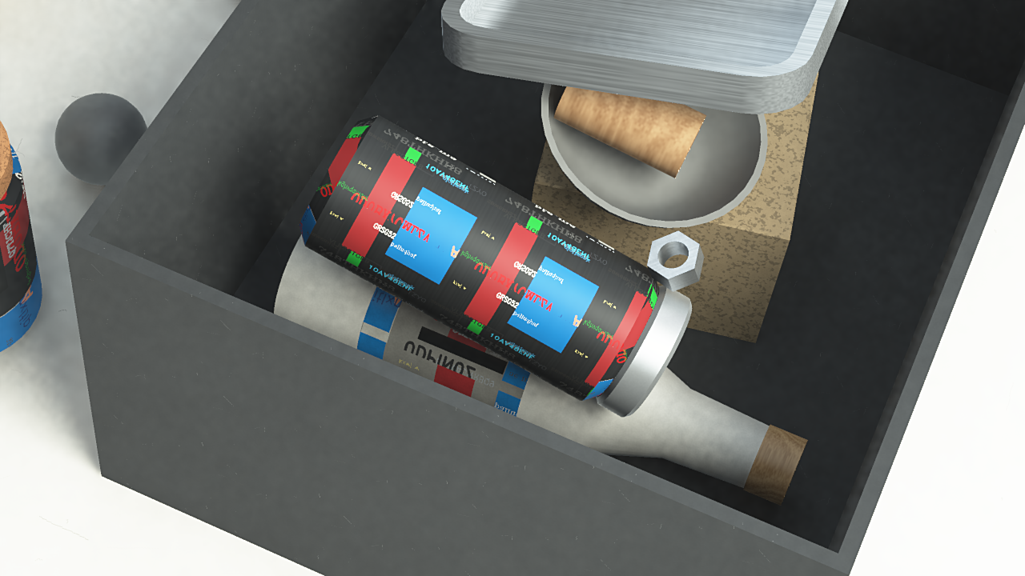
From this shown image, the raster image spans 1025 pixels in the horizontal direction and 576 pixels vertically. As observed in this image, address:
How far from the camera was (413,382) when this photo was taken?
0.716 metres

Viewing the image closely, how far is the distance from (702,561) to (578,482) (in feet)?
0.172

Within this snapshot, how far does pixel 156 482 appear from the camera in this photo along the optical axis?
2.818ft

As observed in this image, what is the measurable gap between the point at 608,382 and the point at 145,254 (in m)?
0.188

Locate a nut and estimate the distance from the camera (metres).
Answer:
(669, 250), 0.816 metres

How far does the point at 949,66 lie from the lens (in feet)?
3.429

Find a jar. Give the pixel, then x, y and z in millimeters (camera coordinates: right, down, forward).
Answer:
(495, 266), at (-7, -8, 797)

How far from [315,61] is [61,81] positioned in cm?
15.8

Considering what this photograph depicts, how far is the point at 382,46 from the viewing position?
1002 millimetres

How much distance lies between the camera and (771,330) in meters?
0.947

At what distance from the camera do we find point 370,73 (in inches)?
39.40

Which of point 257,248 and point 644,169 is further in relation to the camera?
point 257,248

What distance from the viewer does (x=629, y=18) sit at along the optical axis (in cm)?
87.1

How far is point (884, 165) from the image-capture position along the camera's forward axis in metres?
1.010

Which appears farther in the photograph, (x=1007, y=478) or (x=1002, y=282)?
(x=1002, y=282)

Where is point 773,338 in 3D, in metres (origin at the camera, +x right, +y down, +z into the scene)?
(0.120, 0.023, 0.944)

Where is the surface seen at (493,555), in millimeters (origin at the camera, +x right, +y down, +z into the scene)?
(-7, 102, 783)

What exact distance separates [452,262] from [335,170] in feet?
0.187

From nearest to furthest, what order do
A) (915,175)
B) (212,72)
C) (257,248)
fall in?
(212,72) < (257,248) < (915,175)
